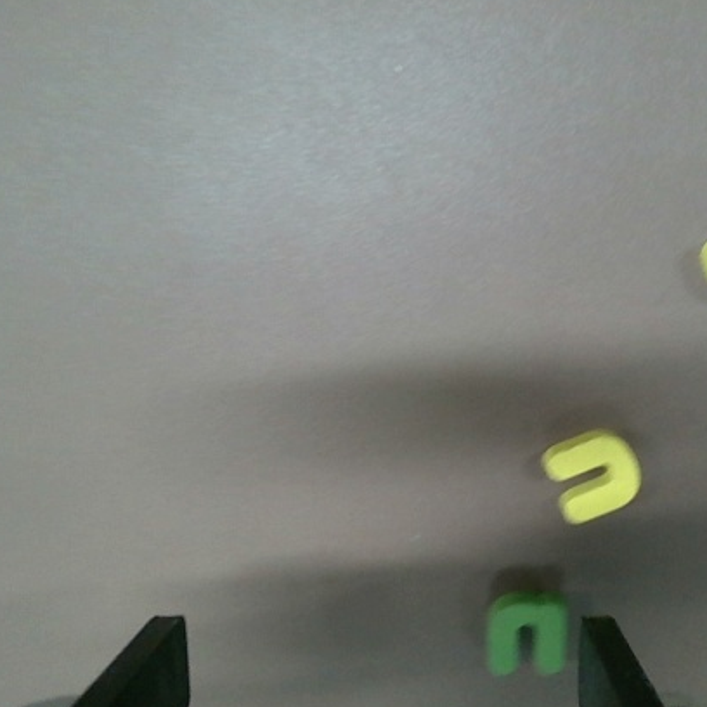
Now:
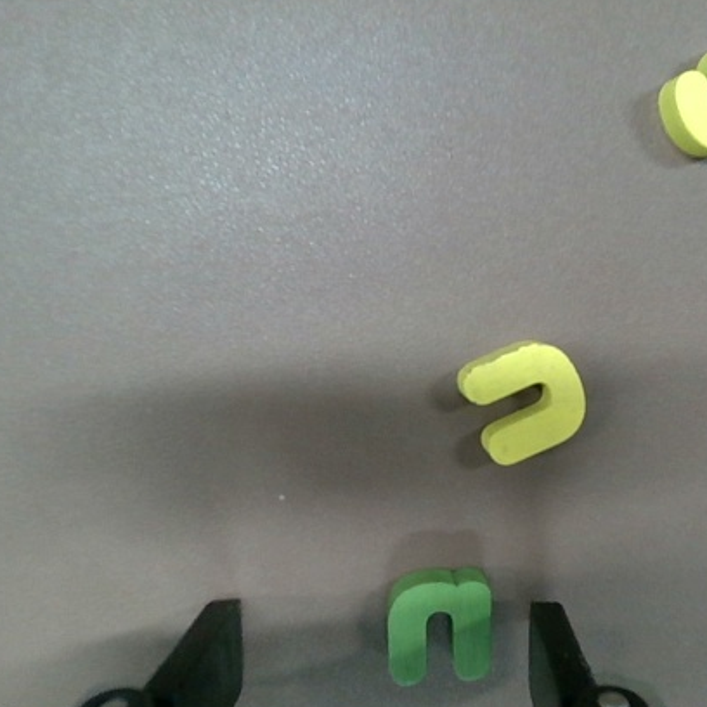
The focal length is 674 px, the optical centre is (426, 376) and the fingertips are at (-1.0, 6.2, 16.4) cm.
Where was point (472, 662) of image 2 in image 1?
[550, 661]
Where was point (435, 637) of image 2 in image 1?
[523, 641]
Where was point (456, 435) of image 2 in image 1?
[542, 498]
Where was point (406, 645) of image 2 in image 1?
[501, 646]
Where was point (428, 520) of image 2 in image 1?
[521, 557]
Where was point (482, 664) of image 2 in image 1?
[558, 663]
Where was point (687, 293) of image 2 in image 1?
out of view
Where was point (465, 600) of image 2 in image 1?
[546, 616]
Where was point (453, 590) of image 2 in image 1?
[538, 608]
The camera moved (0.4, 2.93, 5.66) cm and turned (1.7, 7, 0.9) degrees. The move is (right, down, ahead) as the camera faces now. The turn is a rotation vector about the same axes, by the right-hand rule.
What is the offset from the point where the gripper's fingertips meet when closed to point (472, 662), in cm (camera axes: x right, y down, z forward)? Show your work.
In image 1: (550, 661)
Lens distortion: small
With the camera's turn undone = (550, 661) rotated by (-1.7, -7, -0.9) degrees = (472, 679)
Disparity in y = 679 - 662 = 17 px
Pixels from centre = 679 - 376 = 303 px
Depth = (focal length × move down - pixels from centre × move ahead) / disparity = (674 × 2.93 - 303 × 5.66) / 17 = (1974.82 - 1714.98) / 17 = 259.84 / 17 = 15.3 cm
Right of the camera = (x - centre x) × depth / focal length = (472 - 426) × 15.3 / 674 = 1.0 cm
Down from the camera = (y - centre y) × depth / focal length = (662 - 376) × 15.3 / 674 = 6.5 cm
From the fingertips = (right, down, depth) - fingertips = (1.0, 6.5, 15.3) - (-1.0, 6.2, 16.4) = (2.0, 0.3, -1.1) cm
Would the fingertips close on that exact spot? maybe
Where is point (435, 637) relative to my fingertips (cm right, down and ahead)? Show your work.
In image 1: (523, 641)
Lens distortion: small
With the camera's turn undone = (523, 641) rotated by (-1.7, -7, -0.9) degrees = (445, 661)
Disparity in y = 661 - 637 = 24 px
Pixels from centre = 661 - 376 = 285 px
Depth = (focal length × move down - pixels from centre × move ahead) / disparity = (674 × 2.93 - 285 × 5.66) / 24 = (1974.82 - 1613.1) / 24 = 361.72 / 24 = 15.1 cm
Right of the camera = (x - centre x) × depth / focal length = (435 - 426) × 15.1 / 674 = 0.2 cm
Down from the camera = (y - centre y) × depth / focal length = (637 - 376) × 15.1 / 674 = 5.8 cm
From the fingertips = (right, down, depth) - fingertips = (0.2, 5.8, 15.1) - (-1.0, 6.2, 16.4) = (1.2, -0.4, -1.3) cm
Would the fingertips close on that exact spot? yes
